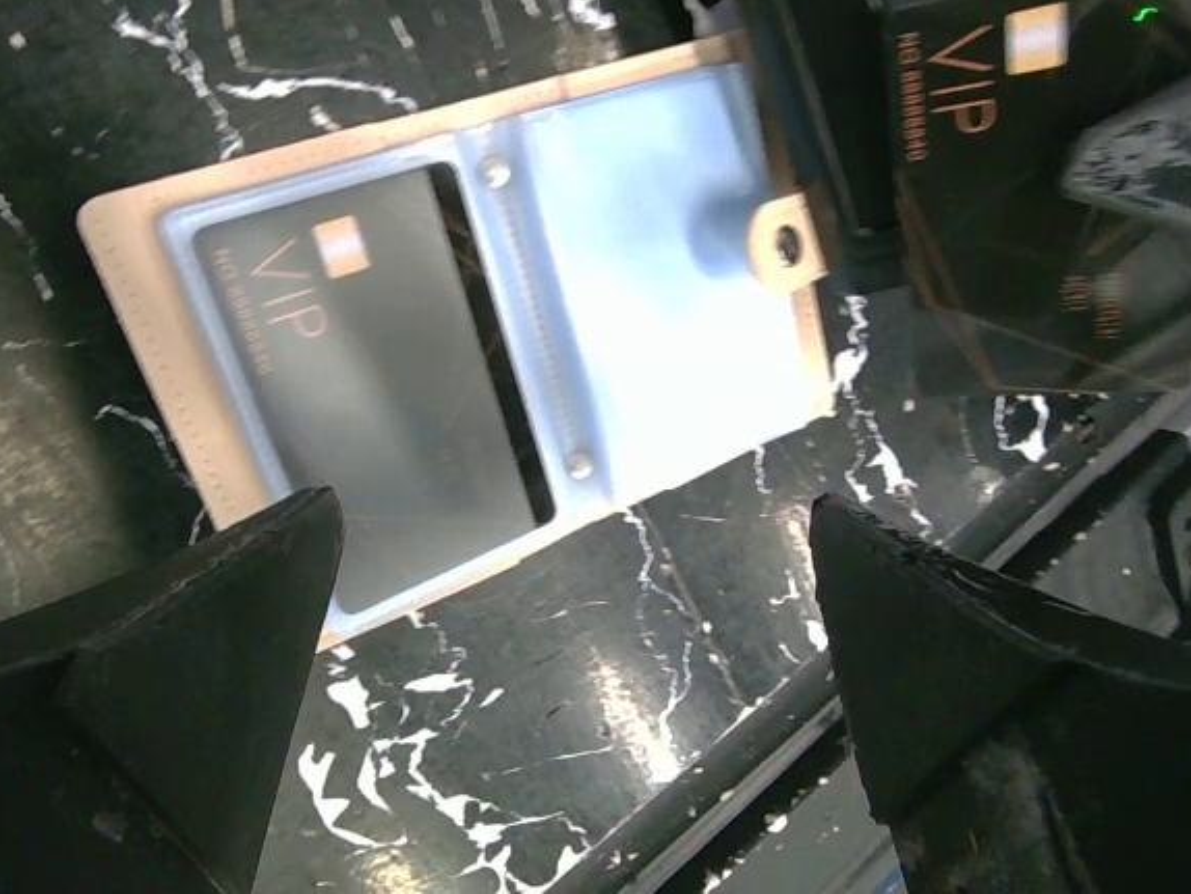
### How much length does the black VIP credit card at (353, 293) have, in millimeters? Reply in plain English.
At full length, the black VIP credit card at (353, 293) measures close to 85 mm.

### Does the black VIP credit card at (353, 293) have a width larger than 20 mm?
Yep.

